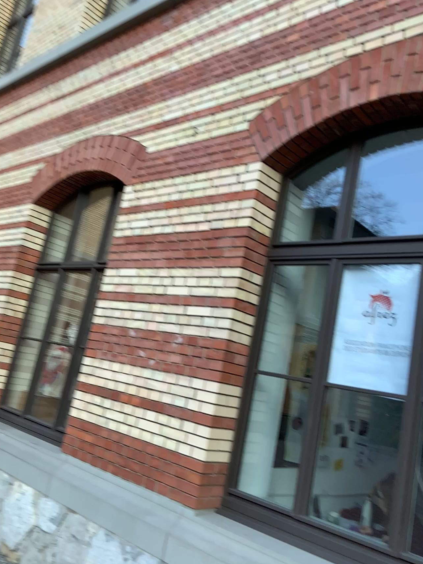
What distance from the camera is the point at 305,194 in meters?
4.71

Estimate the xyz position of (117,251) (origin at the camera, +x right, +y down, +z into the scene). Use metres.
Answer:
(-0.78, -0.26, 4.36)

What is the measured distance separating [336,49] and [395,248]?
139 centimetres

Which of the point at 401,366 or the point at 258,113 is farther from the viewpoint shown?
the point at 258,113

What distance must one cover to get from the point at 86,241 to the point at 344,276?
8.61 feet

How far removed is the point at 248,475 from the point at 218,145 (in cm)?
244

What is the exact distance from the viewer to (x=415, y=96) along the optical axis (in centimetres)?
295

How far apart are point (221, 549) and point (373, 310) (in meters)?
1.59

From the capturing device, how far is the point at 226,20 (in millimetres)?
4246

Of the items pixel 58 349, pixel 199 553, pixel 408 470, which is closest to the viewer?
pixel 408 470

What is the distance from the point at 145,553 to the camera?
3.18 meters

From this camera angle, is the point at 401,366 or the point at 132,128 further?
the point at 132,128

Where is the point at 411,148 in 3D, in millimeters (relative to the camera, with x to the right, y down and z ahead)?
(1462, -983, 3795)

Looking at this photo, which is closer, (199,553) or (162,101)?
(199,553)

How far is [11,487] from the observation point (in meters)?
4.28

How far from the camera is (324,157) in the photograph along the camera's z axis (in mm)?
3807

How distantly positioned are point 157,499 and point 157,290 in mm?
1433

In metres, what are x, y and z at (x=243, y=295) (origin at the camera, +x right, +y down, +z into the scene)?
(0.22, 0.09, 3.55)

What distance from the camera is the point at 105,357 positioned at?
409cm

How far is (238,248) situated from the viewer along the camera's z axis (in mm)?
3563

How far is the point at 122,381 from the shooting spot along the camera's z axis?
3.87m

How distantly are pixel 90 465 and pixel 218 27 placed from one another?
3596 millimetres

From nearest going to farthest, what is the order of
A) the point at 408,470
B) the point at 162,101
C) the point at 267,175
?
the point at 408,470
the point at 267,175
the point at 162,101
